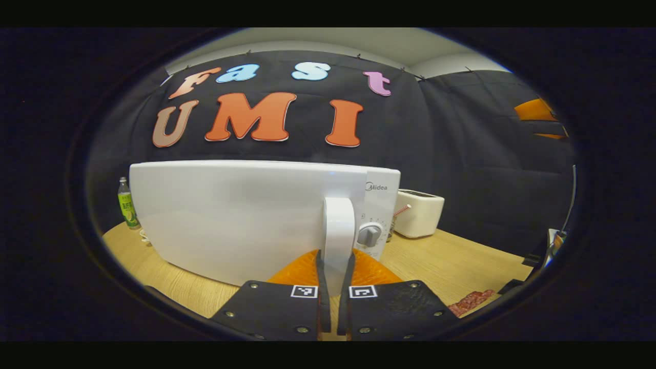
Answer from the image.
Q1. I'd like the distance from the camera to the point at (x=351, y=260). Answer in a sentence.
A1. From the viewpoint of this photo, the point at (x=351, y=260) is 0.121 m away.

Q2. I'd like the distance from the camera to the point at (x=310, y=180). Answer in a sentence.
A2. From the viewpoint of this photo, the point at (x=310, y=180) is 0.136 m away.

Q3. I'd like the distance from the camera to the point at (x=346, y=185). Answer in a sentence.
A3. From the viewpoint of this photo, the point at (x=346, y=185) is 0.140 m away.

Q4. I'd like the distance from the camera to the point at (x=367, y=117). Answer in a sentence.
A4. From the viewpoint of this photo, the point at (x=367, y=117) is 0.739 m away.

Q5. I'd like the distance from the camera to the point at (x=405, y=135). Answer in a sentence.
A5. From the viewpoint of this photo, the point at (x=405, y=135) is 0.793 m away.

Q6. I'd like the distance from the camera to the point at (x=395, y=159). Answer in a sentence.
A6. From the viewpoint of this photo, the point at (x=395, y=159) is 0.786 m away.

